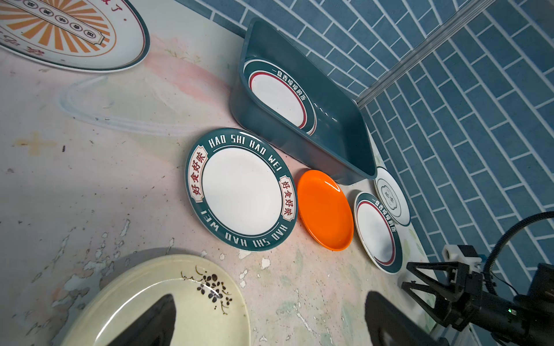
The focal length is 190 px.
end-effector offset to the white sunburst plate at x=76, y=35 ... 0.233 m to the left, 0.140 m up, 0.235 m forward
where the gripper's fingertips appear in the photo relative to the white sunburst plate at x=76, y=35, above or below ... below
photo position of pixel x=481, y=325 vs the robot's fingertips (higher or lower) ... lower
